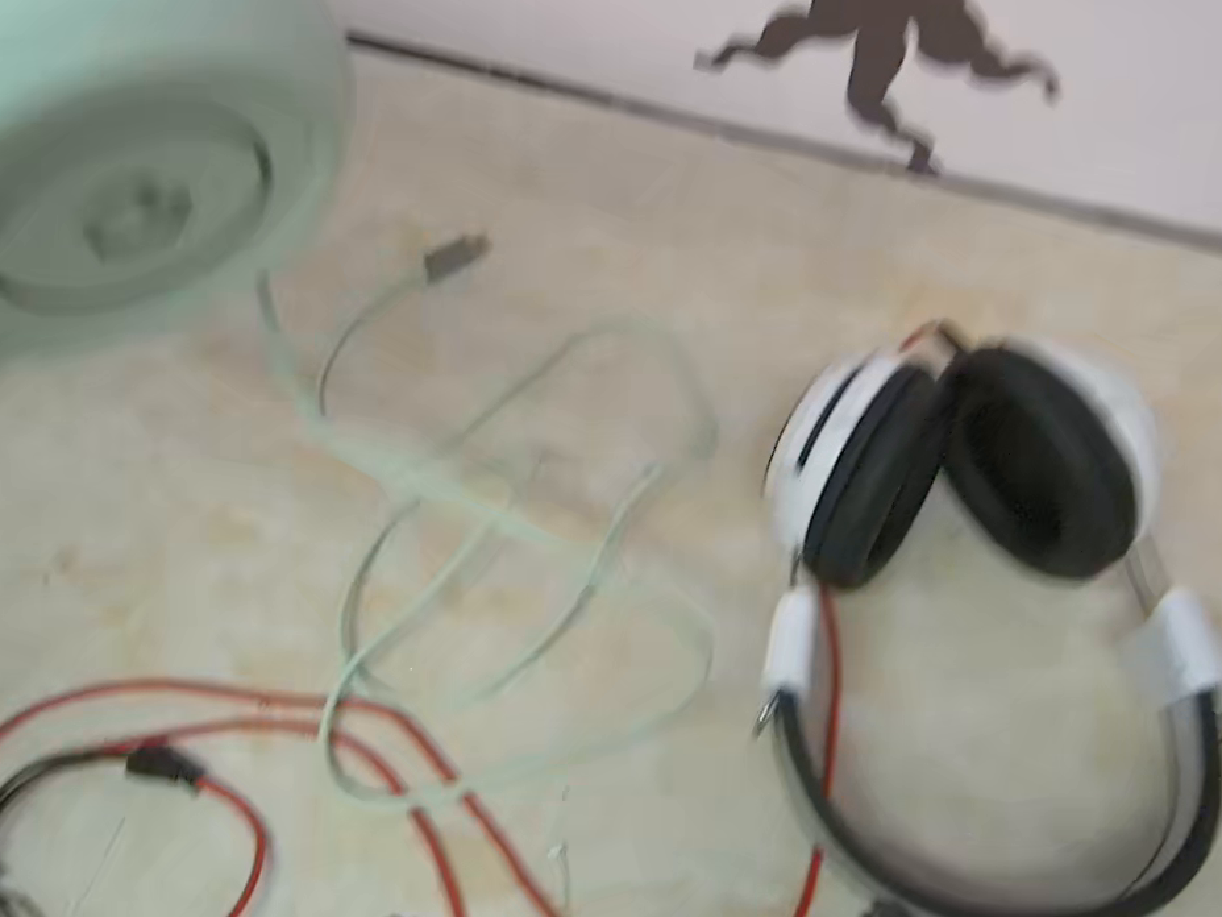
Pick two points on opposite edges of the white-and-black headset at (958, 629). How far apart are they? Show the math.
Physical span ≈ 16.2 cm
Edge pixels: (772, 628), (1213, 631)
Span in the image = √((1213 - 772)² + (631 - 628)²) = 441 px
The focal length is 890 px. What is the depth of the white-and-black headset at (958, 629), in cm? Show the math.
Distance from the camera = focal length · physical span / span in the image = 890 · 16.2 / 441 = 32.7 cm
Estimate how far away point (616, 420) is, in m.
0.480
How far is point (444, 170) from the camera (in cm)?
63.2
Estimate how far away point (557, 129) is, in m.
0.662
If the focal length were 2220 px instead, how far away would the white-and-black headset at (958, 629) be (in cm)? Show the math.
Distance from the camera = focal length · physical span / span in the image = 2220 · 16.2 / 441 = 81.6 cm
